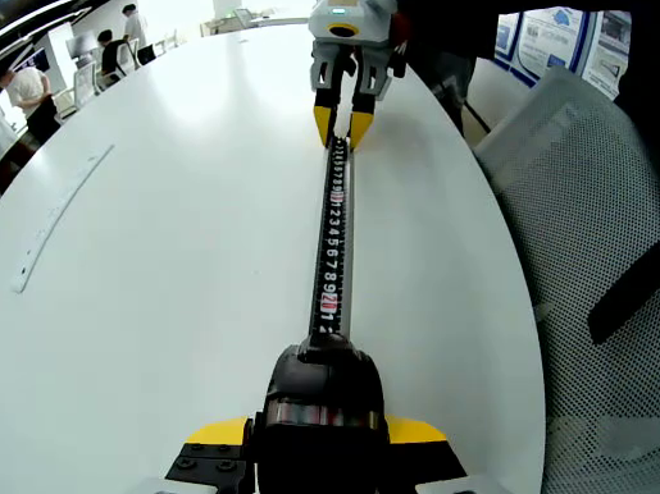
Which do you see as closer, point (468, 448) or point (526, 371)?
point (468, 448)

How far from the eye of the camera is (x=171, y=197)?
26.0cm

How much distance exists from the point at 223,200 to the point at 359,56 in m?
0.218

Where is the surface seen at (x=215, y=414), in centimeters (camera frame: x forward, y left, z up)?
(13.9, 7.5, -10.4)

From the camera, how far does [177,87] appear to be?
1.737 ft

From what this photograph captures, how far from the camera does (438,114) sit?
0.381 meters

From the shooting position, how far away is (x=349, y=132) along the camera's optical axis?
0.315 metres

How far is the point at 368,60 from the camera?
244 mm

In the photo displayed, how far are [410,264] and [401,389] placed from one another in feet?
0.318

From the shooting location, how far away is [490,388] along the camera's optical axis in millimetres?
148

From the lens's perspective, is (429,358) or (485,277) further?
(485,277)

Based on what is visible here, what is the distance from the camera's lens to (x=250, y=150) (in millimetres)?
303

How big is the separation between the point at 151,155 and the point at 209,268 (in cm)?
25.6

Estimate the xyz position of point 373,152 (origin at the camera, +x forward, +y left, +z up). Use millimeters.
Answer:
(297, -49, 109)

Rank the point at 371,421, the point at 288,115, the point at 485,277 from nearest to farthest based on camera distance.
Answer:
the point at 371,421 → the point at 485,277 → the point at 288,115

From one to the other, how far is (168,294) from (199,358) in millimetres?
63

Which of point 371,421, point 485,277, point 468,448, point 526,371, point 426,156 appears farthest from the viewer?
point 426,156

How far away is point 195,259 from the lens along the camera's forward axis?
8.29 inches

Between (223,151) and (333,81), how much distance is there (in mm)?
155

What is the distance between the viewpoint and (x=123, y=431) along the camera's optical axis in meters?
0.121

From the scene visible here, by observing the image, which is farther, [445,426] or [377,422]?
[445,426]

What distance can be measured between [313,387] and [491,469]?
0.514 ft

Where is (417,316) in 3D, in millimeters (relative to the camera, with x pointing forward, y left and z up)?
(181, -62, -48)
